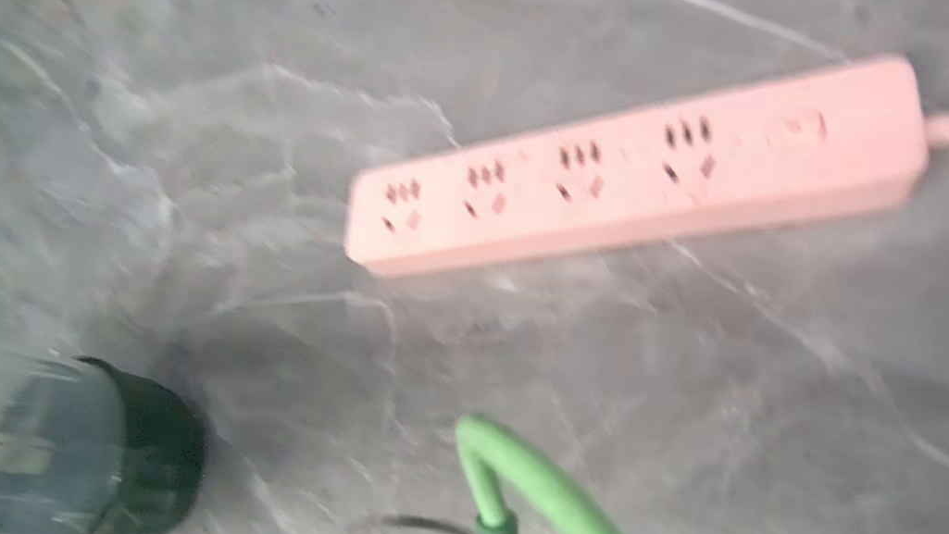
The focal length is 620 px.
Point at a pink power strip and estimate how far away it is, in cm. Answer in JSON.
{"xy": [809, 147], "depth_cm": 20.1}
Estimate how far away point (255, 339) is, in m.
0.326
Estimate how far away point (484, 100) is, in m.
0.304
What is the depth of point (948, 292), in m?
0.203
